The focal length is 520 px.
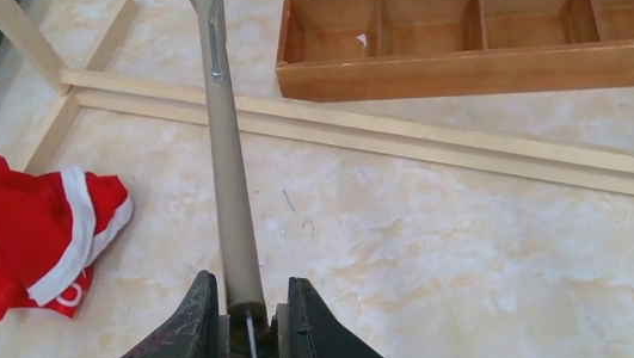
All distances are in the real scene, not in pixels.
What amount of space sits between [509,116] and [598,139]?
6.9cm

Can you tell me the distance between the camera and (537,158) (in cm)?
38.8

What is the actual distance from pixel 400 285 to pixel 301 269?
3.05 inches

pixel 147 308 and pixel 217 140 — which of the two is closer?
pixel 217 140

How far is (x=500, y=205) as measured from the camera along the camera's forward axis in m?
0.41

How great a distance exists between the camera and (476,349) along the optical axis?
14.12 inches

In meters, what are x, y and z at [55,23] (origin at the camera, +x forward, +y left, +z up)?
(0.606, 0.313, 0.186)

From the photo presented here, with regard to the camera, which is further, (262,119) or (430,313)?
(262,119)

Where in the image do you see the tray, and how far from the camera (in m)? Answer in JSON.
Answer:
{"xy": [512, 57], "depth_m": 0.425}

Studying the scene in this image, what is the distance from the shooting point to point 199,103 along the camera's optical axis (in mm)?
480

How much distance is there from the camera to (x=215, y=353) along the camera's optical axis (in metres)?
0.11

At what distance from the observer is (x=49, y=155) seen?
1.626ft

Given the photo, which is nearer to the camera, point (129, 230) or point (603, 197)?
point (603, 197)

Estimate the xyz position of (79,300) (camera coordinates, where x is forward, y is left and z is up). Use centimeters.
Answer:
(40.1, 19.3, -9.8)

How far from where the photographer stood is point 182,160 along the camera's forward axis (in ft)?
1.56

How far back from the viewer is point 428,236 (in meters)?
0.41

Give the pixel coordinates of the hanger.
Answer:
(231,164)

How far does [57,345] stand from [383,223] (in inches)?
11.21

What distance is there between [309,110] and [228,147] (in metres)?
0.27
